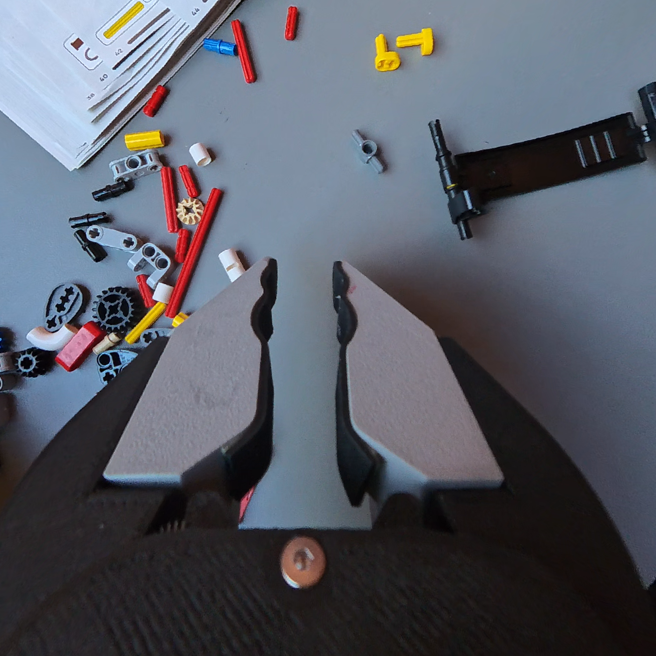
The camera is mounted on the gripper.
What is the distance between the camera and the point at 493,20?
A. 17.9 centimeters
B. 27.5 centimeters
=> A
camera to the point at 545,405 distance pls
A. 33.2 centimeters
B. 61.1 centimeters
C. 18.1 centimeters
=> C
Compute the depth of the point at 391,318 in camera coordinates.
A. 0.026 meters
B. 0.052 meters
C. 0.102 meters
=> C
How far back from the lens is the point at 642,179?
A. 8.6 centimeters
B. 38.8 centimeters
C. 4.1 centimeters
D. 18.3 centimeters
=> D
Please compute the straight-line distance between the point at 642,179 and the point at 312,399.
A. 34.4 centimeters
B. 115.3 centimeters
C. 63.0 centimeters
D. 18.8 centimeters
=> D
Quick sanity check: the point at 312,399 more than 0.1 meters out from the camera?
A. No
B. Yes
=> B
